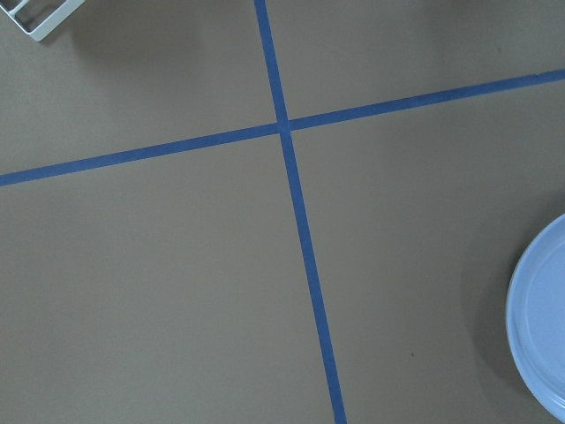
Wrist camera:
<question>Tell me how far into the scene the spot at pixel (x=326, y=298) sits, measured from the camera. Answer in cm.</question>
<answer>approximately 36.0 centimetres</answer>
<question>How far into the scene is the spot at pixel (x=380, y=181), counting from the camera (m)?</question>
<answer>approximately 0.363 metres</answer>
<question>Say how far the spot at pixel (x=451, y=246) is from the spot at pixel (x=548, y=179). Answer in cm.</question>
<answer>approximately 10.5 centimetres</answer>
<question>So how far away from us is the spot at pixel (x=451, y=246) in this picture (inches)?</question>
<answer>approximately 14.2 inches</answer>
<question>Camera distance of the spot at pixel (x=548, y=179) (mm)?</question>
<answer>approximately 363 millimetres</answer>
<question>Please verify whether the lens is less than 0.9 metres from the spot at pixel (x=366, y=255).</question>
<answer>yes</answer>
